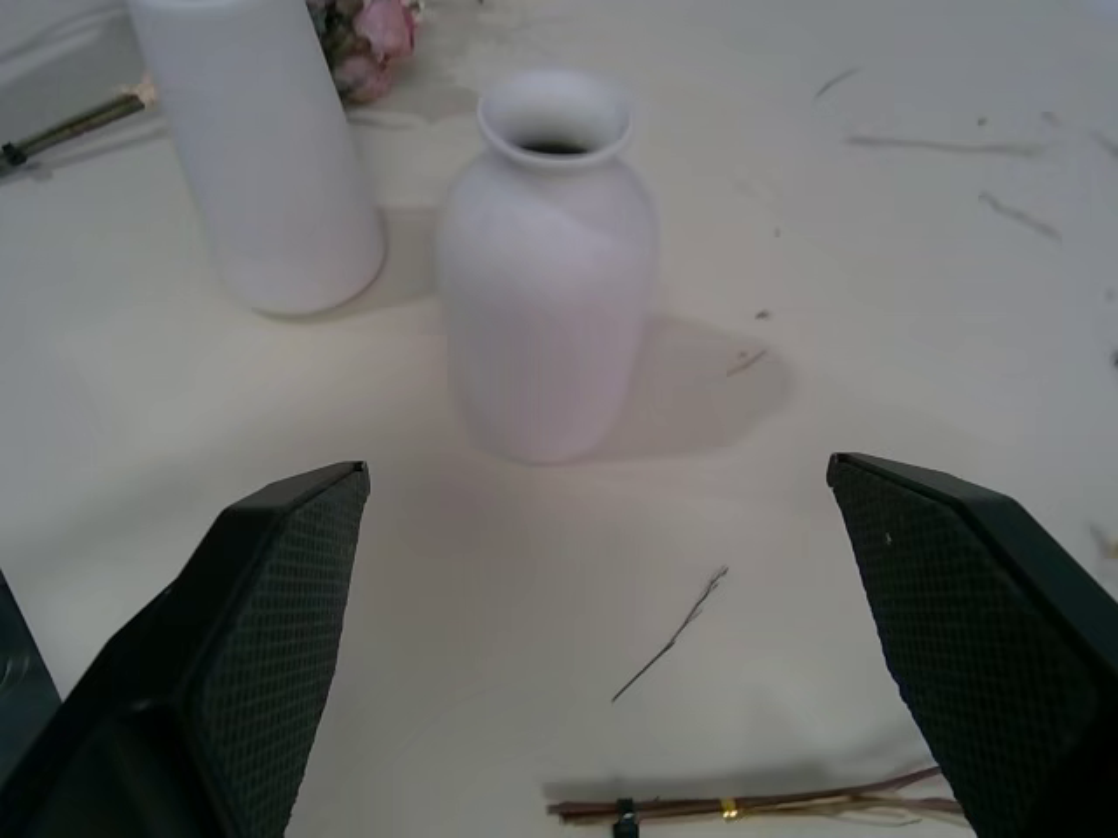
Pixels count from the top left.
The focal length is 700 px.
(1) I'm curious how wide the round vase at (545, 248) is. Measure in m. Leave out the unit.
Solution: 0.071
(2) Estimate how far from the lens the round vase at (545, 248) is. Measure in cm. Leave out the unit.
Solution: 20.2
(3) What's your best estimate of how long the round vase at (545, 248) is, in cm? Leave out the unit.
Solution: 14.0
